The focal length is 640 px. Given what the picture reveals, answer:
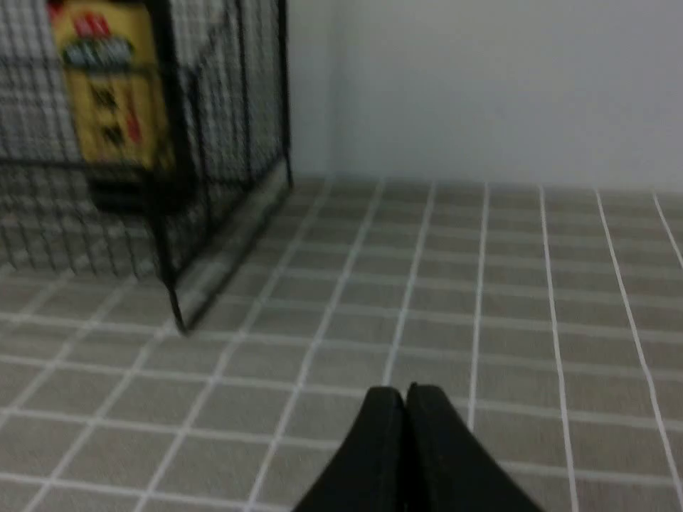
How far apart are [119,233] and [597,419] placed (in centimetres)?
41.5

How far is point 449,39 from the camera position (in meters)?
0.53

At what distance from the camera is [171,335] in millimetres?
437

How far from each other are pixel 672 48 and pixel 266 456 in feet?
1.42

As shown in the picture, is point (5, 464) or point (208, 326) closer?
point (5, 464)

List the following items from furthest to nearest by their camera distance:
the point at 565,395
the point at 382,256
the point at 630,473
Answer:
the point at 382,256, the point at 565,395, the point at 630,473

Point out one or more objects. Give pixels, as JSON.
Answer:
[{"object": "rack", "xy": [228, 177]}]

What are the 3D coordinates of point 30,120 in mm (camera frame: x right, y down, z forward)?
(-300, -131, 652)

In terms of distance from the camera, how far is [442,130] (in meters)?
0.57

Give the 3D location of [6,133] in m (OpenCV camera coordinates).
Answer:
(-0.325, -0.119, 0.657)

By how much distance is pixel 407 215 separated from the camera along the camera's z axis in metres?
0.58

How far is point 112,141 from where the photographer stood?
0.44m

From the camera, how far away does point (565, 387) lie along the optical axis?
0.37 meters

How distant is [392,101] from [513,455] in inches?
13.24

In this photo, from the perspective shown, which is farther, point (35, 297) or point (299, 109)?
point (299, 109)

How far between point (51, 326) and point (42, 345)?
0.074ft

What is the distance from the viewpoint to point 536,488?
12.18 inches

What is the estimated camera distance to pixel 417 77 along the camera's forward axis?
547 millimetres
